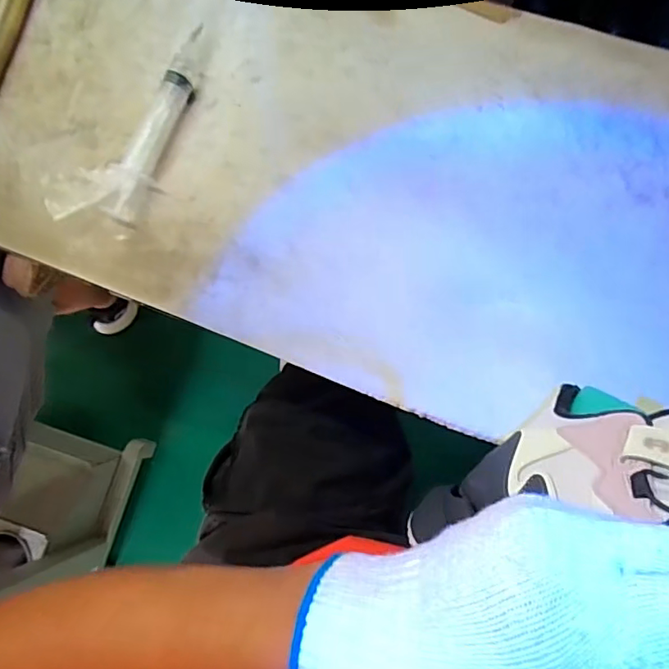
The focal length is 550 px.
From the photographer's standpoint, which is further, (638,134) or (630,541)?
(638,134)

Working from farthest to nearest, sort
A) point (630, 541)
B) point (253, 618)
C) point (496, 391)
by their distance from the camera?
1. point (496, 391)
2. point (253, 618)
3. point (630, 541)

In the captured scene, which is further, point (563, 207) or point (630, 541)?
point (563, 207)

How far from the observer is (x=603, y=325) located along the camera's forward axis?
14.82 inches

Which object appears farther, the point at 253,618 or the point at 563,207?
the point at 563,207

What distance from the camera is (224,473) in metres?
0.540

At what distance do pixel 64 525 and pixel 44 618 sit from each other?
74.9cm

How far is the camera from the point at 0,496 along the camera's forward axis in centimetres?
62.2

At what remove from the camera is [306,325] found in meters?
0.394

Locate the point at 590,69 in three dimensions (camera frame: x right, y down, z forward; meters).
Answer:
(0.181, -0.188, 0.393)

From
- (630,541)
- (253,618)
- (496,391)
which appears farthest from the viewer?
(496,391)

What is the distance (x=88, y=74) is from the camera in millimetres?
432

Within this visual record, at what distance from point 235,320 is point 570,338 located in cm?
23.2

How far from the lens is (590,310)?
378 millimetres

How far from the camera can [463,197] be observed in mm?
395

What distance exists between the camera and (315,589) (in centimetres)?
22.5

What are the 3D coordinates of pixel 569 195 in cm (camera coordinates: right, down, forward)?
(16.5, -9.8, 39.0)

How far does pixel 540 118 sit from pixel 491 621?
0.346 m

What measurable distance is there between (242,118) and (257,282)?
0.127 metres

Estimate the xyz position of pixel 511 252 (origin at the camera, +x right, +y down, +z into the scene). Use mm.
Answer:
(124, -57, 388)

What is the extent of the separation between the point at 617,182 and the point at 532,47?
0.115m

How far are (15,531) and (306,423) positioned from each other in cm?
68.4

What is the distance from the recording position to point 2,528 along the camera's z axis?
0.902m
